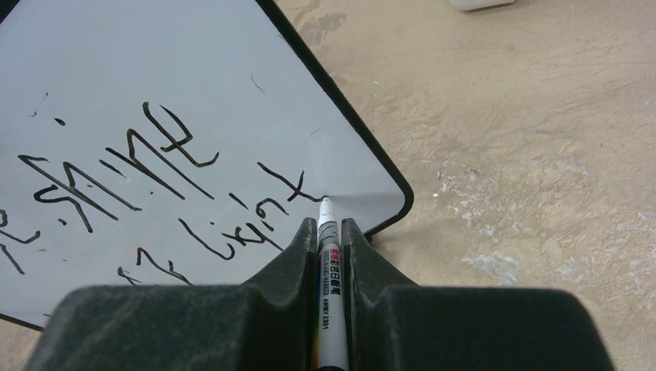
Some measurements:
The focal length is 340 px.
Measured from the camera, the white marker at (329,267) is 5 inches away.
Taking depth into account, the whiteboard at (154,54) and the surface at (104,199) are 4 inches apart.
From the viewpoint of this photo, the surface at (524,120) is 9 inches away.
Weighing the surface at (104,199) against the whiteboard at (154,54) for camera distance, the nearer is the whiteboard at (154,54).
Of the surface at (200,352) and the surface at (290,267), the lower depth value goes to the surface at (200,352).
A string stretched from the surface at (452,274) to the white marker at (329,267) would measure 5 inches.
